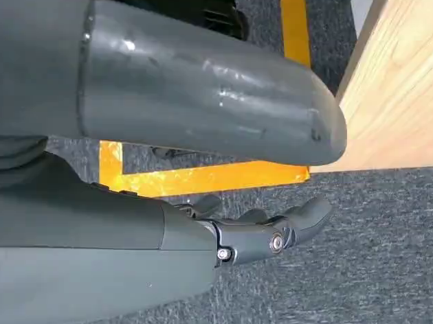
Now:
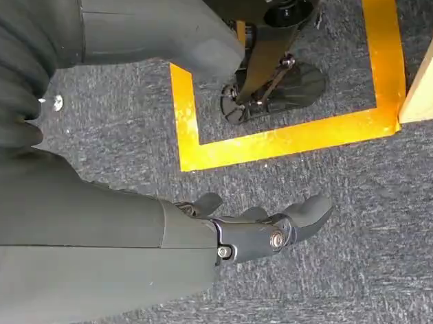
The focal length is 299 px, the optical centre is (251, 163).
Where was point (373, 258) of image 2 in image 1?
[280, 293]
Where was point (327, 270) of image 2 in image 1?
[238, 305]
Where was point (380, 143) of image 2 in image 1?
[292, 189]
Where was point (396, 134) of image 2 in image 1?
[305, 182]
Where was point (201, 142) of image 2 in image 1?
[124, 172]
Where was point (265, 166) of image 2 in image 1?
[187, 201]
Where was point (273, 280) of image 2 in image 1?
[185, 316]
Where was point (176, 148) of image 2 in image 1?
[97, 175]
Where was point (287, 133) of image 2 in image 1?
[211, 171]
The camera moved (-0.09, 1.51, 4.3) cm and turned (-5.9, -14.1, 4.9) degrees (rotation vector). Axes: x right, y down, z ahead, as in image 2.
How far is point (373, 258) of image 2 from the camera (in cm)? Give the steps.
Match in image 1: (280, 293)
Lens distortion: small
Corrected for the turn = (280, 293) rotated by (5.9, 14.1, -4.9) degrees = (365, 258)
Shift in x = 365 − 373 = -8 px, too small to triangulate
Depth by eye ≈ 61.5 cm
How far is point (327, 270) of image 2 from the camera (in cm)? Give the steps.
Match in image 1: (238, 305)
Lens distortion: small
Corrected for the turn = (238, 305) rotated by (5.9, 14.1, -4.9) degrees = (322, 269)
Shift in x = 322 − 327 = -5 px, too small to triangulate
Depth by eye ≈ 64.5 cm
